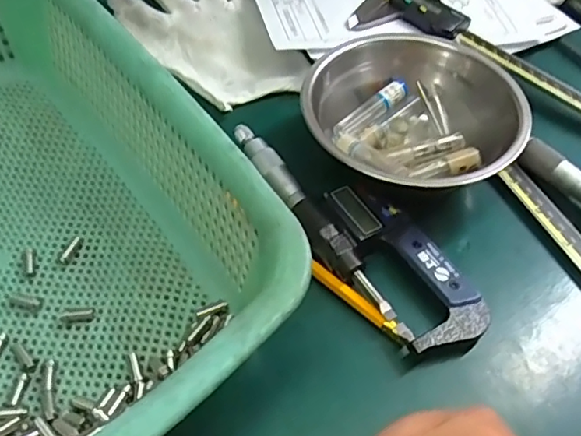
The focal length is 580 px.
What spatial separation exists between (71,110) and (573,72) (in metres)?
0.36

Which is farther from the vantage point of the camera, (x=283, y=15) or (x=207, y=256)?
(x=283, y=15)

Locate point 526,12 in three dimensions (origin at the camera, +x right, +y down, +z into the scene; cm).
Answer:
(18.3, -15.9, 45.0)

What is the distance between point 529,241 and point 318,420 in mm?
162

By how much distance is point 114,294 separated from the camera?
30.4 centimetres

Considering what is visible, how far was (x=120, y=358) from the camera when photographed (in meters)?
0.28

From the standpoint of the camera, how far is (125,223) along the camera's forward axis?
329 mm

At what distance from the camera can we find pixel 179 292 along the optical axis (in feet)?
1.00

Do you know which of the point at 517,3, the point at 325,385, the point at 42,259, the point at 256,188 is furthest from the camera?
the point at 517,3

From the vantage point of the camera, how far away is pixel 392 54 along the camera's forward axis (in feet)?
1.15

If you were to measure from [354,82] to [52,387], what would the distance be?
0.765 feet

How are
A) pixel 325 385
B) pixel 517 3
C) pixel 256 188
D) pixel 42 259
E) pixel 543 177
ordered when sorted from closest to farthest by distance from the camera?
1. pixel 256 188
2. pixel 325 385
3. pixel 42 259
4. pixel 543 177
5. pixel 517 3

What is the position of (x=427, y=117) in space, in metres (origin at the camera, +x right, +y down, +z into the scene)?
(0.092, -0.067, 0.388)

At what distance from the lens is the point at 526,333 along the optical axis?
0.992ft

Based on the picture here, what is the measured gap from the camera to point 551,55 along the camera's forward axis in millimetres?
442

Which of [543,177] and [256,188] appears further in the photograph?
[543,177]

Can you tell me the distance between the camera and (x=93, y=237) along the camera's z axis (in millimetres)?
325

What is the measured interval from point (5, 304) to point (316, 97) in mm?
202

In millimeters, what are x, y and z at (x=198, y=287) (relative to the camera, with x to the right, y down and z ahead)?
(-49, 37, 307)

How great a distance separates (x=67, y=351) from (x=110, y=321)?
2.5 cm

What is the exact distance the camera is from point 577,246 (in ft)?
1.08

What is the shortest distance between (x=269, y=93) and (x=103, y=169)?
122 mm

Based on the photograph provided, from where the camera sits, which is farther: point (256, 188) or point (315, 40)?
point (315, 40)
